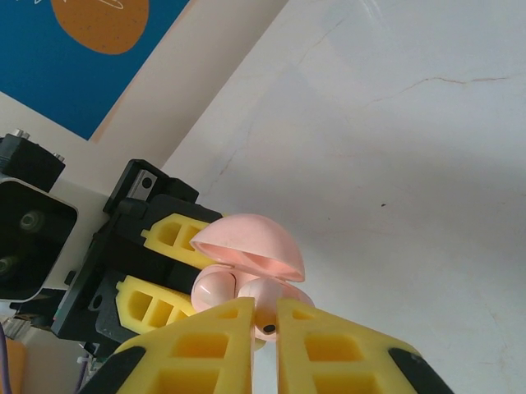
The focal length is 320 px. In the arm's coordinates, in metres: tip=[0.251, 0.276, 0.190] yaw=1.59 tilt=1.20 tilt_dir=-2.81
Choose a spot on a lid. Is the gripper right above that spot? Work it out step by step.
Lid: at (246, 245)
Where the gripper would land: (438, 377)
Error right in the picture ≈ -0.005 m
Error up in the picture ≈ 0.021 m
Picture right, in the arm's axes = (cos(yaw), sin(yaw)) = (cos(1.59), sin(1.59)) = (-0.019, 1.000)
Picture up, in the arm's axes = (-sin(yaw), cos(yaw)) = (-1.000, -0.019)
Move = error right × picture right + error up × picture up = -0.005 × (-0.019, 1.000) + 0.021 × (-1.000, -0.019) = (-0.021, -0.005) m
Target = tip + move = (0.251, 0.276) + (-0.021, -0.005) = (0.230, 0.271) m
Distance to move = √((-0.021)² + (-0.005)²) = 0.022 m
Lined up (within 0.02 m)? 0.022 ≥ 0.02, so no
